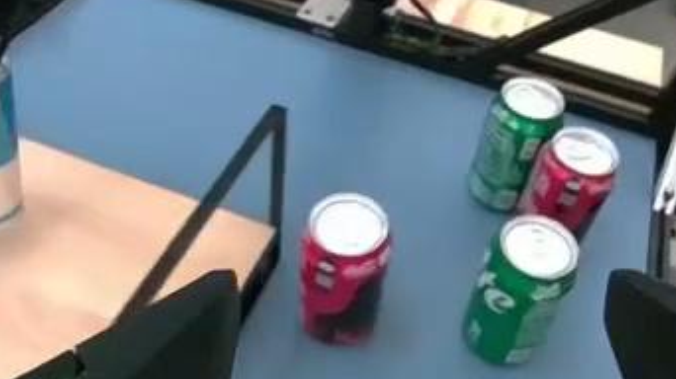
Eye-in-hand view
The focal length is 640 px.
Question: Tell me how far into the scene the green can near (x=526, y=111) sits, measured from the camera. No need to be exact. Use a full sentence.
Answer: The green can near (x=526, y=111) sits 541 mm from the camera.

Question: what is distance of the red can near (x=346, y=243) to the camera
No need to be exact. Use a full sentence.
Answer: Seen from the camera, the red can near (x=346, y=243) lies at a depth of 434 mm.

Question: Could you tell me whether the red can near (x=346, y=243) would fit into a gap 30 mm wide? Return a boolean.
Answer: False

